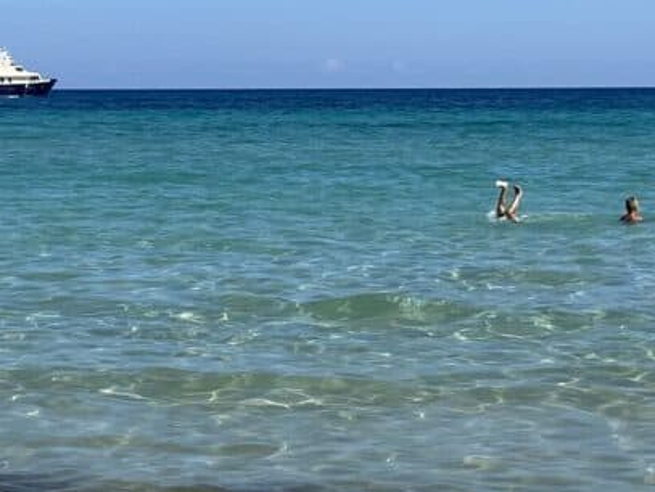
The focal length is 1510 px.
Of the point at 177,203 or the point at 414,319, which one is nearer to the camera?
the point at 414,319

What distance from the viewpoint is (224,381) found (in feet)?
40.0

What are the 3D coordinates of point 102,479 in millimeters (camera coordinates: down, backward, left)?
(1433, -9338, 1378)

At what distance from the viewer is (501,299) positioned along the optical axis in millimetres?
16288

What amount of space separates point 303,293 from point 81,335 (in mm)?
3264

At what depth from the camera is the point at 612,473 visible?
932cm

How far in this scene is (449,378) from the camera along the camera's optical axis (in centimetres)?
1222

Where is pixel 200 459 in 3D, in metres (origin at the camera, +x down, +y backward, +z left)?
(1.38, -9.86, 0.82)

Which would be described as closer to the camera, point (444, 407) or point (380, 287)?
point (444, 407)

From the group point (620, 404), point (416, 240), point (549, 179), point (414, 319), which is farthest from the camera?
point (549, 179)

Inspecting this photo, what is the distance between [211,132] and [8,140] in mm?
11862

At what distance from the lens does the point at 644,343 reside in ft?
44.7

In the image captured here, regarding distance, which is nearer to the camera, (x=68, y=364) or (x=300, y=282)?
(x=68, y=364)

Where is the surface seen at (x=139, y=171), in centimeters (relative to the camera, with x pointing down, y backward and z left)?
(-195, -3955, 489)

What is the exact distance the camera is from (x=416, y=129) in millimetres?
72901

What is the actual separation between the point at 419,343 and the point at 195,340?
2.06m

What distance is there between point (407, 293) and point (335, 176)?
21.2 meters

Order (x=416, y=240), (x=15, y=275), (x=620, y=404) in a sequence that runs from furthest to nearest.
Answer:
(x=416, y=240), (x=15, y=275), (x=620, y=404)

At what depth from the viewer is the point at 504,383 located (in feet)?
39.3

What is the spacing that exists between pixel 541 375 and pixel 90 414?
3.67 metres

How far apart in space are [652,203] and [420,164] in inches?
555

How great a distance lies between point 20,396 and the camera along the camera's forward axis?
1169 centimetres

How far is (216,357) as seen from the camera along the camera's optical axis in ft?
43.1
